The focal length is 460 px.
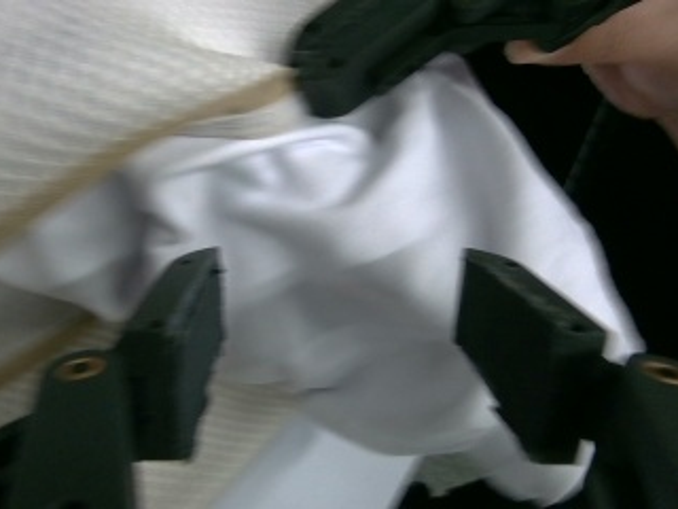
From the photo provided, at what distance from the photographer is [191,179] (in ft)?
0.386

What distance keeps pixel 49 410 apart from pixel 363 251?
0.279ft

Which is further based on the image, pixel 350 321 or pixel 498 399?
pixel 350 321

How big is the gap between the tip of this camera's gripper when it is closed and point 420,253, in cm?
3.0

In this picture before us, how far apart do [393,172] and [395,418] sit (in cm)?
7.4

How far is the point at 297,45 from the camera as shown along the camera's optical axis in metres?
0.131

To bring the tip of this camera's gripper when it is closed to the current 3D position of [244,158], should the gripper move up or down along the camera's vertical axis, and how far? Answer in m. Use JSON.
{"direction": "up", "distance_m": 0.033}

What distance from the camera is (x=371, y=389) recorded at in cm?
14.3

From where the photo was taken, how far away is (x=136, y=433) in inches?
2.65

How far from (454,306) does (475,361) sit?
2.2cm

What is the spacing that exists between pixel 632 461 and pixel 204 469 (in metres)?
0.138

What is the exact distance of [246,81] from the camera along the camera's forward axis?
0.120 meters

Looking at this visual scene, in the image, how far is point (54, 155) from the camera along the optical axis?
105mm

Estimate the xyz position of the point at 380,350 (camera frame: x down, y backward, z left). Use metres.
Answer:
(0.029, -0.141, -0.012)

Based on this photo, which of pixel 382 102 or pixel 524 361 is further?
pixel 382 102

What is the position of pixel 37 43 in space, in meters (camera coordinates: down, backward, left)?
(-0.051, -0.105, 0.073)

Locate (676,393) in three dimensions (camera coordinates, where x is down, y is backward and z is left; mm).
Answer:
(19, -67, -46)

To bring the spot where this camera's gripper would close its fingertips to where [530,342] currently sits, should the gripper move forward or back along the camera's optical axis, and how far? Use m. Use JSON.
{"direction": "back", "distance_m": 0.033}

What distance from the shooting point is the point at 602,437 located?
0.235ft

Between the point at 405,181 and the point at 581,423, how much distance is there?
0.078m

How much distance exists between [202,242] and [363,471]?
14.3 centimetres

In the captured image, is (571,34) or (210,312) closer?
(210,312)

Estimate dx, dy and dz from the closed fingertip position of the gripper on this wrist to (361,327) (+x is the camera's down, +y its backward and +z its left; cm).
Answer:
(1.4, -2.4, -0.6)

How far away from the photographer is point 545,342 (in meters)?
0.077

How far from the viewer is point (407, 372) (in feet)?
0.452
